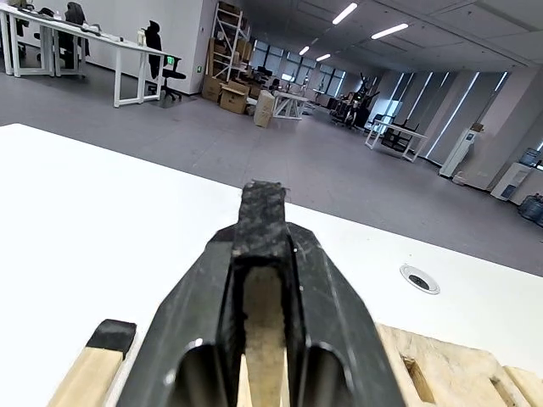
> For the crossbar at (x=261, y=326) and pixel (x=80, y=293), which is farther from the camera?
The farther one is pixel (x=80, y=293).
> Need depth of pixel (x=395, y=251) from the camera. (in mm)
Around 449 millimetres.
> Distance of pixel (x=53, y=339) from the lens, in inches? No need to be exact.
Its depth is about 7 inches.
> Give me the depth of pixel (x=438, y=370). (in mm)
220 millimetres from the camera.
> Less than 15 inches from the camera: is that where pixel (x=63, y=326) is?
Yep.
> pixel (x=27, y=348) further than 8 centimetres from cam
Yep.
